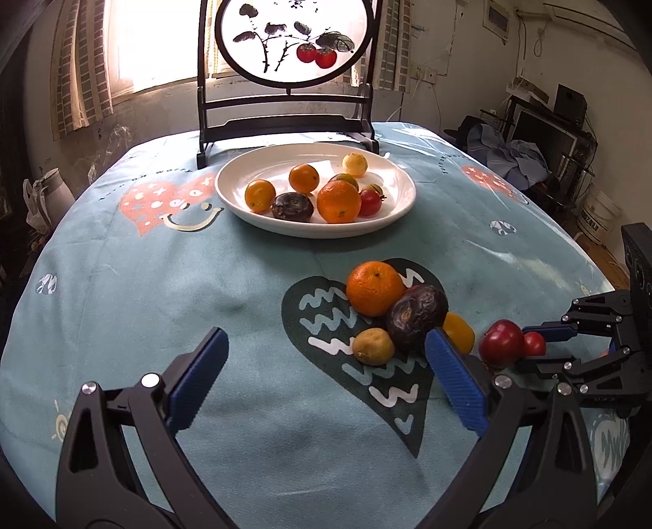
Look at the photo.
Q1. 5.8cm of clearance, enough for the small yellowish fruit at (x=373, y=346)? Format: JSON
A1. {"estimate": true}

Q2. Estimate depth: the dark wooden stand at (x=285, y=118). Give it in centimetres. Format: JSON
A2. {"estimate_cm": 44.7}

